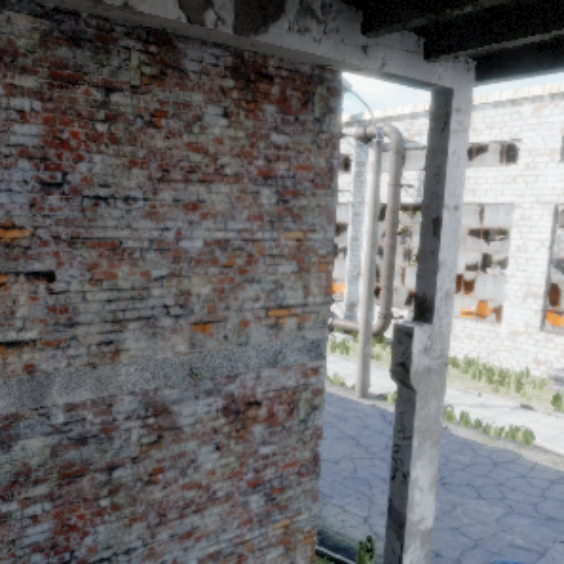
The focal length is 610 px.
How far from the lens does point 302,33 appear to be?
5.70 metres

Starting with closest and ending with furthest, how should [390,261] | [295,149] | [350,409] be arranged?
[295,149] → [350,409] → [390,261]

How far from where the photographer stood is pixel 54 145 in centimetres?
502

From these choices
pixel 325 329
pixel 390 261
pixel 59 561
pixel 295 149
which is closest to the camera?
pixel 59 561

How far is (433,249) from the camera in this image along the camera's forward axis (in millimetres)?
7526

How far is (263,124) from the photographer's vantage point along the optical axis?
255 inches

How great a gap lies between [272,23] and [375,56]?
1348 millimetres

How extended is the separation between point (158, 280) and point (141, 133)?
136 centimetres

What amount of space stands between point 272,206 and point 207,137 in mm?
1071

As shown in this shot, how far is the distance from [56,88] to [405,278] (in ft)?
143

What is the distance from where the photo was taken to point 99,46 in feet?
17.1

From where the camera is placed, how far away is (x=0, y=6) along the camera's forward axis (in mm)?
4654

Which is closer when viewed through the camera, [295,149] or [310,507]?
[295,149]

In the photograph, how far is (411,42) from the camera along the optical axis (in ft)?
22.0

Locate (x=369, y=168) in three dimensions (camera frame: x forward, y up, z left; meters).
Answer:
(31.81, 5.68, -4.26)

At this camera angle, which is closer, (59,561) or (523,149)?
(59,561)

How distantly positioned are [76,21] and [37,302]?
93.0 inches

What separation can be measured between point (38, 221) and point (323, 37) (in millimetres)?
3113

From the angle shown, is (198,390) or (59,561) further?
(198,390)

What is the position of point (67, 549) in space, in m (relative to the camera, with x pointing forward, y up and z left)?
(5.43, -2.53, 2.04)

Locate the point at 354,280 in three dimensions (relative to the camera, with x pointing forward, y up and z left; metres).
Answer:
(32.81, 0.02, -3.67)

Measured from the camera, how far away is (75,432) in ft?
17.6

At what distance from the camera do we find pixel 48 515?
207 inches
